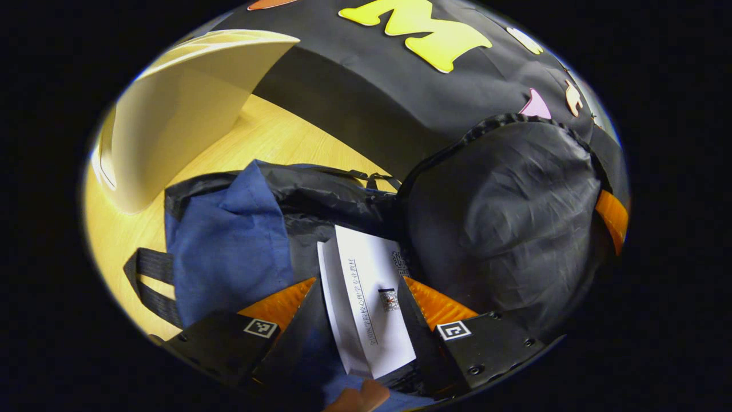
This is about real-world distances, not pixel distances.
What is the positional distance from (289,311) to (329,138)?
1.388 feet

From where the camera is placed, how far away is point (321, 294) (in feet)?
0.432

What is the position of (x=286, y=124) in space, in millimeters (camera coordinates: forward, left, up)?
(320, 165, 201)

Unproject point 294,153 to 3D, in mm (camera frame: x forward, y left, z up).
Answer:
(280, 120, 106)

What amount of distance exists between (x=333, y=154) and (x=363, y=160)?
0.111 metres

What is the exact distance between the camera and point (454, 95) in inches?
13.47

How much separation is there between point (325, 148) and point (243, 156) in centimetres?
19.8

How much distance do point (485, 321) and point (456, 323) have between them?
17 mm

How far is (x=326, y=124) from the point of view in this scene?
15.69 inches

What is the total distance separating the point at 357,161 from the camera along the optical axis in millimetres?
426

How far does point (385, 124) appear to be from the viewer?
408 millimetres

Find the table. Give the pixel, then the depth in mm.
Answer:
(269, 137), 258 mm

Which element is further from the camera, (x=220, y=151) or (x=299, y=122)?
(x=299, y=122)

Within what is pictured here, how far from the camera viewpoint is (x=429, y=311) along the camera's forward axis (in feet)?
0.290

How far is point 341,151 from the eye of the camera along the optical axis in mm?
404

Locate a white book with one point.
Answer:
(372, 297)

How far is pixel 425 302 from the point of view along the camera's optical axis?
101 mm

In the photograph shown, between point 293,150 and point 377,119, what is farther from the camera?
point 377,119

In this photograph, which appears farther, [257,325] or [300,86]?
[300,86]
